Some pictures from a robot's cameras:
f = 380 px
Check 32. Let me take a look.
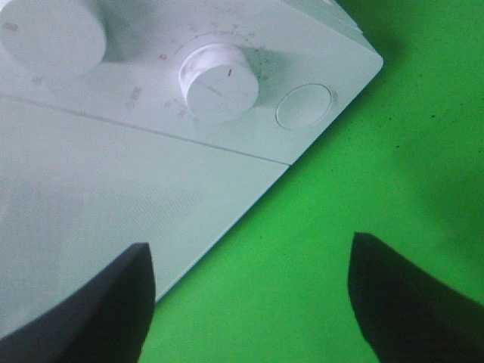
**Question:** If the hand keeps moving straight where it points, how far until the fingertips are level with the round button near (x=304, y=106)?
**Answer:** 4.7 inches

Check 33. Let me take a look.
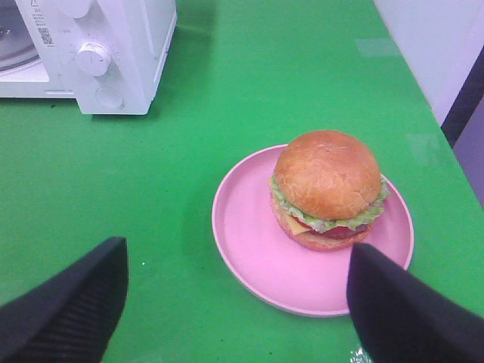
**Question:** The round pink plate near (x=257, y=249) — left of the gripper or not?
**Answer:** Nope

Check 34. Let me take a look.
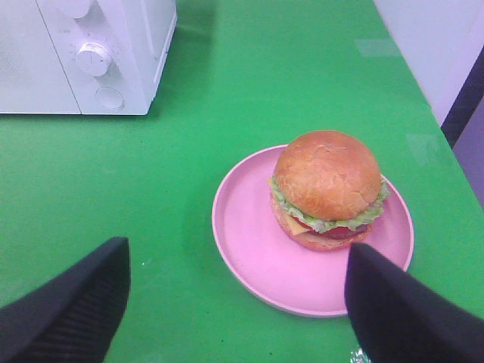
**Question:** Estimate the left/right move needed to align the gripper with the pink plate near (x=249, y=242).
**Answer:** Right: 0.5 inches

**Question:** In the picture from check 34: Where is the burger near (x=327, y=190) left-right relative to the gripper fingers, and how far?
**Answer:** Right: 3.0 inches

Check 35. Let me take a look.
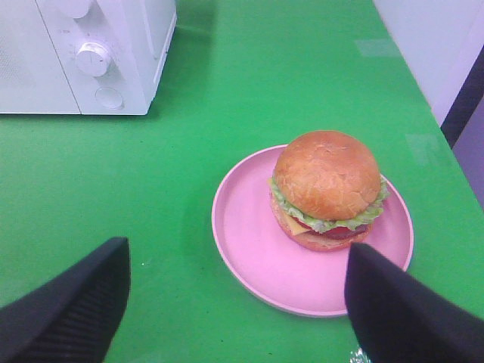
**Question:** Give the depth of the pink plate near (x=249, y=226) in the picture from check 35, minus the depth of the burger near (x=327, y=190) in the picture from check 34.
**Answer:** 3.1 inches

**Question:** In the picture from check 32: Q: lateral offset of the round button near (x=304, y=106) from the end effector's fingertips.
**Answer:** Right: 1.5 inches

